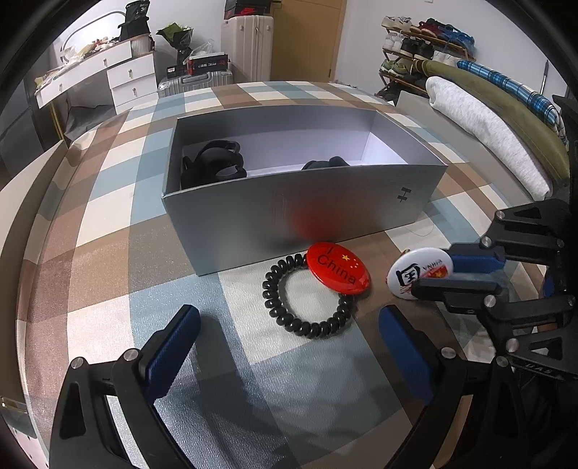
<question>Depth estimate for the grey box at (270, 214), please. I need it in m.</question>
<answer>0.109</answer>
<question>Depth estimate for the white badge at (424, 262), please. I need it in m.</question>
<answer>0.108</answer>
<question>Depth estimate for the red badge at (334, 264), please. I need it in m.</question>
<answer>0.128</answer>
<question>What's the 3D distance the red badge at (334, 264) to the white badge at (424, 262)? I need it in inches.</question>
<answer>2.1</answer>
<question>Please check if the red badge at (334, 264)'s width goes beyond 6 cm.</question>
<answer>no</answer>
